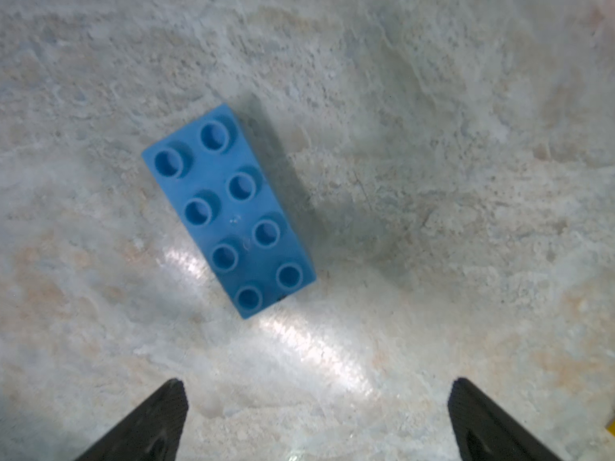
The scene depth at pixel (x=335, y=108) is 10.8 centimetres.
From where the picture was taken, pixel (x=459, y=168) is about 11.6 centimetres away.
Seen from the camera, pixel (x=413, y=62) lies at a depth of 10.7 centimetres.
